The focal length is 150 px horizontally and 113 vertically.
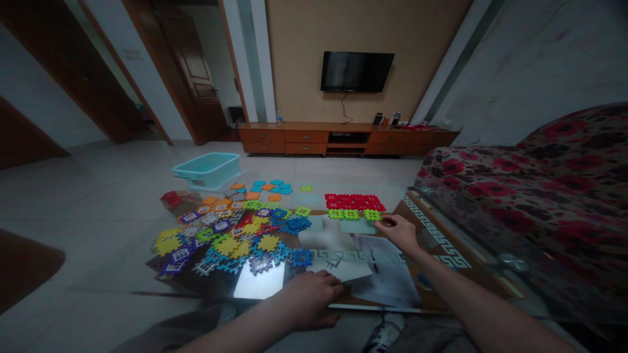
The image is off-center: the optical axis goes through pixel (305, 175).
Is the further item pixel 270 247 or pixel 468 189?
pixel 468 189

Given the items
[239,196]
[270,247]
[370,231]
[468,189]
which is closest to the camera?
[270,247]

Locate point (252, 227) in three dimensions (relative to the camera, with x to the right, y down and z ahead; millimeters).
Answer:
(-168, 219, 482)

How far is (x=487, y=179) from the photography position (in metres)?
0.850

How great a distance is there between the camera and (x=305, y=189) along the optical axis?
0.706 meters

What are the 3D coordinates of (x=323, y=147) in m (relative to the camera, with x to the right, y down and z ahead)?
(0.219, -0.464, 1.905)

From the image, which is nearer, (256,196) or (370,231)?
(370,231)

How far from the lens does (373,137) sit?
1.772m

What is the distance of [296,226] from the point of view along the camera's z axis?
1.599ft

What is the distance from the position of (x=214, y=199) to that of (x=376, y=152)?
190.7cm

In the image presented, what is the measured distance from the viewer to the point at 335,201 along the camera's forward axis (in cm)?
61.1

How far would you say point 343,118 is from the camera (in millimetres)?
2018

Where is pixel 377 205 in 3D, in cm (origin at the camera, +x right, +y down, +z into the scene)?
(27.7, 15.4, 59.0)

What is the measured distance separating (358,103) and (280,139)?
1154mm

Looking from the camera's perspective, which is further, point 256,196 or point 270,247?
point 256,196

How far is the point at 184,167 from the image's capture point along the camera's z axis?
631 millimetres

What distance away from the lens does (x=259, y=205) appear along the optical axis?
580 mm

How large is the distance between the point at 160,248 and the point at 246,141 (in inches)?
65.28

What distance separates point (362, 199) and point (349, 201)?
6.0 centimetres

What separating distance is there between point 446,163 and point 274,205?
3.694 ft

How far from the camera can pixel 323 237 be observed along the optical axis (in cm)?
66.9

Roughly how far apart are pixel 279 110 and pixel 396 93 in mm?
1453

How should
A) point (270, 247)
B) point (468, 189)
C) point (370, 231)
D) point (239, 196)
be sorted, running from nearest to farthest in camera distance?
1. point (270, 247)
2. point (370, 231)
3. point (239, 196)
4. point (468, 189)
